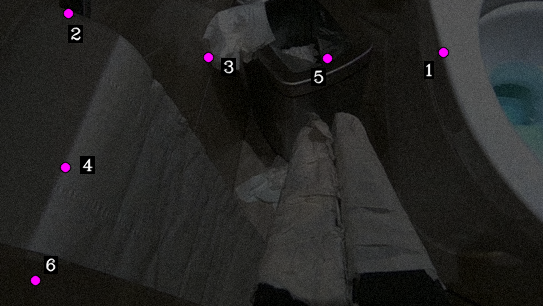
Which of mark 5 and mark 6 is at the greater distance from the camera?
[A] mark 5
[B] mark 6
[A]
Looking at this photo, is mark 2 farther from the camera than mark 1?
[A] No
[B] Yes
[A]
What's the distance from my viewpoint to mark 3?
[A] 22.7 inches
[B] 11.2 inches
[A]
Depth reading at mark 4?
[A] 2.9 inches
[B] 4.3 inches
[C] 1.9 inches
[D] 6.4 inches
[D]
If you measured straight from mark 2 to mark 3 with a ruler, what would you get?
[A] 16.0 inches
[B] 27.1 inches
[A]
